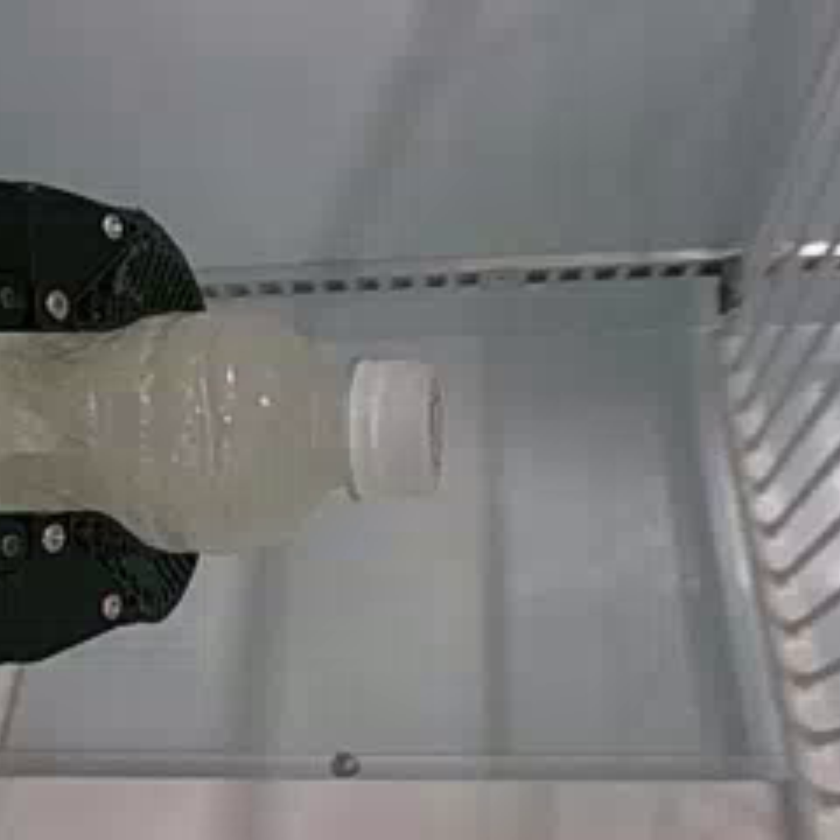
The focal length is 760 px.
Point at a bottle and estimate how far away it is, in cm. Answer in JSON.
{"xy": [183, 425], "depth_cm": 14.2}
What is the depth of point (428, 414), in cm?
15.3
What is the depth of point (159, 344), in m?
0.14
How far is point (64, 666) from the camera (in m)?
0.29
